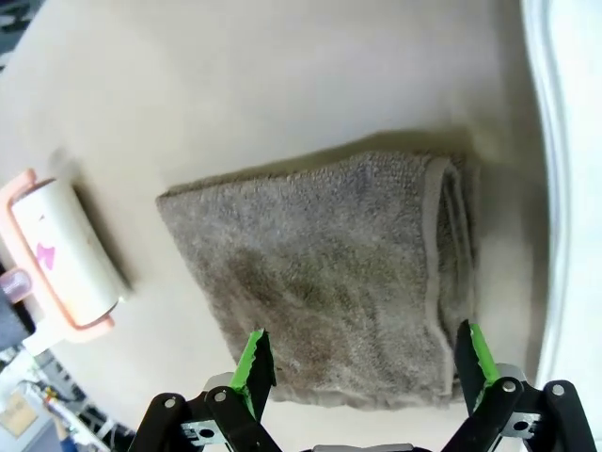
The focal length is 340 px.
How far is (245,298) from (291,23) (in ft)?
0.481

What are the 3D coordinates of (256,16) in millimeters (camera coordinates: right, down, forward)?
(-16, -91, 121)

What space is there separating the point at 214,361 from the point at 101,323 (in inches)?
3.81

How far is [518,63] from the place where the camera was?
0.310ft

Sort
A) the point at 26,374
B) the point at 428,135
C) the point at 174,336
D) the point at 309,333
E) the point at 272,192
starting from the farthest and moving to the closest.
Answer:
the point at 26,374 > the point at 174,336 > the point at 309,333 > the point at 272,192 > the point at 428,135

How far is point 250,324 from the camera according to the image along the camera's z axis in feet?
0.677

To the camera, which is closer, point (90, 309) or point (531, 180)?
point (531, 180)

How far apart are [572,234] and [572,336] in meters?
0.066

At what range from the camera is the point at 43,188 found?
0.186 m

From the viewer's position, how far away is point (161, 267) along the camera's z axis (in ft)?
0.748

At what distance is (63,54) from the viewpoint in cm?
16.7

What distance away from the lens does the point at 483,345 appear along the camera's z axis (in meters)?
0.101

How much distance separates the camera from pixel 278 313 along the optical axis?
19.1cm

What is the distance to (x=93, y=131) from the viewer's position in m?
0.189

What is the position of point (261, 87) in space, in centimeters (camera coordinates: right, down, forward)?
(-1.5, -6.4, 13.8)

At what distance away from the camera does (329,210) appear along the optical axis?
142 millimetres

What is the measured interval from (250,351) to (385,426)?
175 millimetres

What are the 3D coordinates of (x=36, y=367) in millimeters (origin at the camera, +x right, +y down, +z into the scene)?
(-1381, 699, 1356)

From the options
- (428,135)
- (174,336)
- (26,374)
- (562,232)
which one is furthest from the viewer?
(26,374)

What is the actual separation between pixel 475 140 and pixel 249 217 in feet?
0.347

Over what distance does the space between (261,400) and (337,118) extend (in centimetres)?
11.1

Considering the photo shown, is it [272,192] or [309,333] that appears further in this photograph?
[309,333]

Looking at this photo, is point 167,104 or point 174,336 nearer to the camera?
point 167,104
